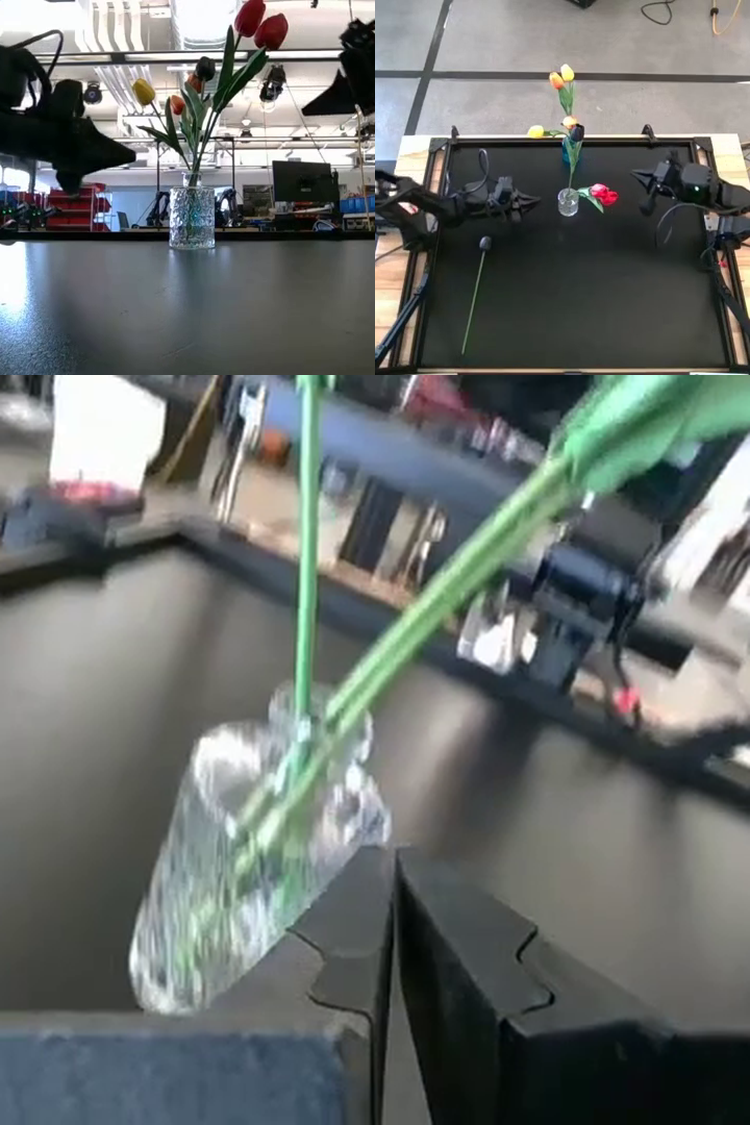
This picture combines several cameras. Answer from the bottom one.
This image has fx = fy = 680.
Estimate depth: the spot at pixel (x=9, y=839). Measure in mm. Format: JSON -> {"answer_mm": 244}
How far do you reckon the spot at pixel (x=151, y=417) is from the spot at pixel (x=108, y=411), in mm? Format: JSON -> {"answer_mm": 167}
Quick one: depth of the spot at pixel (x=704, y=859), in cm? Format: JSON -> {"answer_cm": 47.3}
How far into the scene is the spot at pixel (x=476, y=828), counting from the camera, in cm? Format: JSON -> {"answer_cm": 38.8}
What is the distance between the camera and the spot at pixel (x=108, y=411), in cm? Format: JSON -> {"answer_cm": 269.6}
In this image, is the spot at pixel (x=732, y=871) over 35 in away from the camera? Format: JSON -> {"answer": false}
